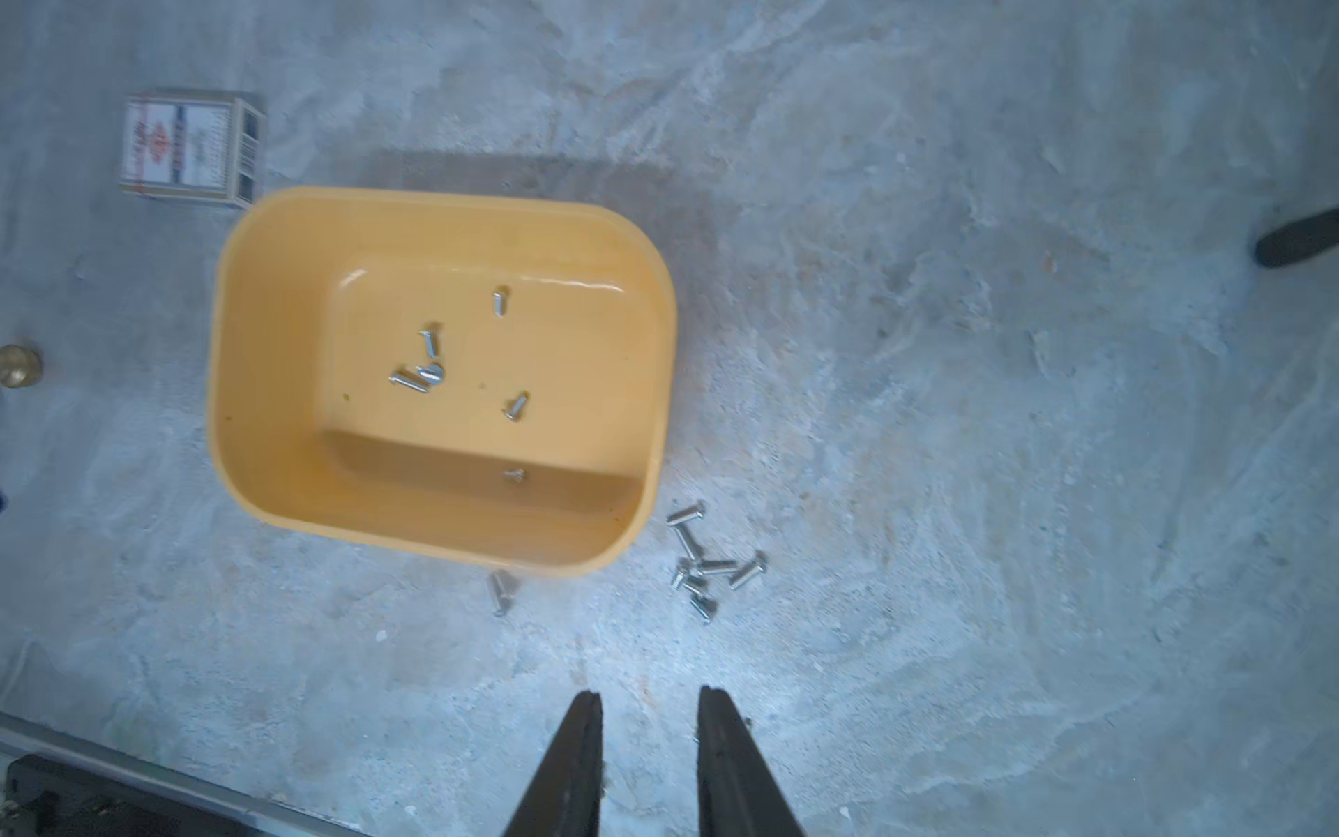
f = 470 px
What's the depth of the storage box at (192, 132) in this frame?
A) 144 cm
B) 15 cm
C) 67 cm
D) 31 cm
D

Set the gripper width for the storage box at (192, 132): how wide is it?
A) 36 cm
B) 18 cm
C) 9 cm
C

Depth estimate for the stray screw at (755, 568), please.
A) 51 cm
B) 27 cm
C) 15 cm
B

